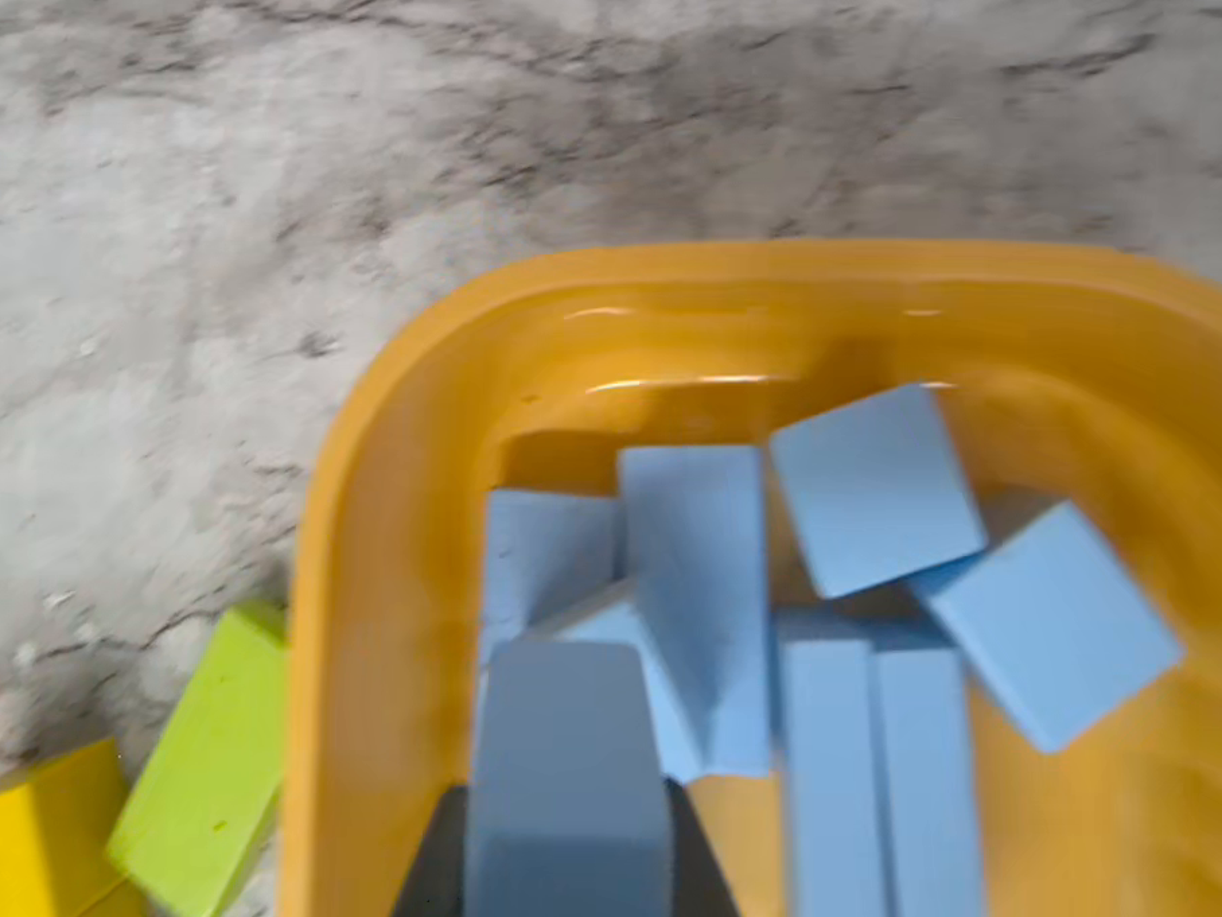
> Which sits closer to the frame's right border: the blue block at pixel 1049,617 or the blue brick at pixel 691,489?
The blue block
> If a scanner moves across this frame left to right, which of the blue block at pixel 1049,617 or the blue brick at pixel 691,489 gets scanned earlier?
The blue brick
